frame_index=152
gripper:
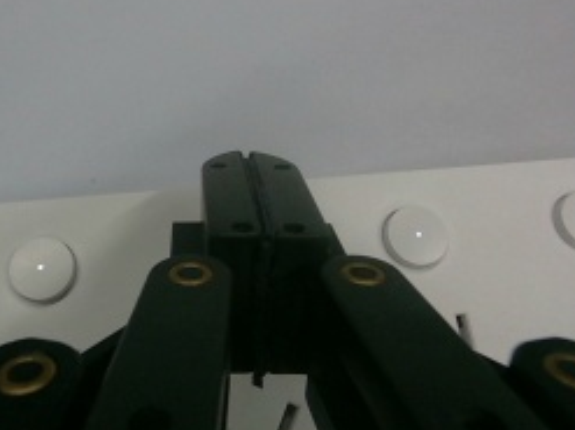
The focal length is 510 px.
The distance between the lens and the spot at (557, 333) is 12.1cm.
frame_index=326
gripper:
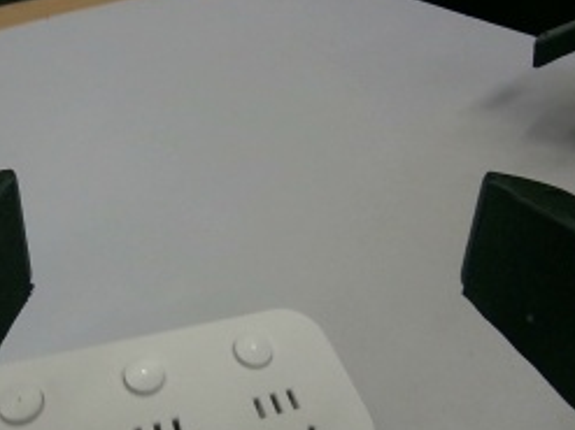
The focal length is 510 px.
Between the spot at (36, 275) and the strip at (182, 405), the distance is 11.7cm.
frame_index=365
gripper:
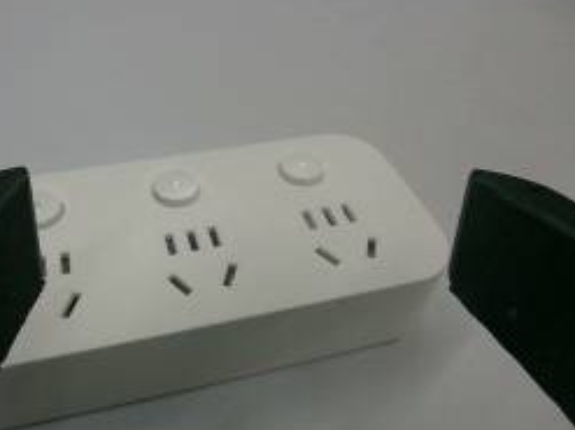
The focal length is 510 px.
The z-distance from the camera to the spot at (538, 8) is 37.6cm.
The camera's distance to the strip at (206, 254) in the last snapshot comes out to 14.0cm.
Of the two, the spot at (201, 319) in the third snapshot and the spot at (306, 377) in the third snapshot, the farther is the spot at (306, 377) in the third snapshot.
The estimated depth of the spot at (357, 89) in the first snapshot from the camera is 17.2cm.
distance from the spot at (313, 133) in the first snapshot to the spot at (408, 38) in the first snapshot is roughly 5.2cm
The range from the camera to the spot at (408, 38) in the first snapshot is 18.3cm.
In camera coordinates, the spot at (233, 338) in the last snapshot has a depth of 13.2cm.
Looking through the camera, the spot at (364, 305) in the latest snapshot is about 14.3cm away.
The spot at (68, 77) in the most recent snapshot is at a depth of 25.4cm.
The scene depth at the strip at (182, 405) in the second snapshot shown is 17.0cm.
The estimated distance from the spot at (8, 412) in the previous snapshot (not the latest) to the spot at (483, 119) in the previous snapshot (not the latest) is 41.1cm.
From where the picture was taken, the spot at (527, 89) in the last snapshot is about 29.0cm away.
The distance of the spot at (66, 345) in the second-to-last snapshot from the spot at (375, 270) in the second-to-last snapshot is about 16.4cm.
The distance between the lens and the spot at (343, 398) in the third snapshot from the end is 7.1cm.
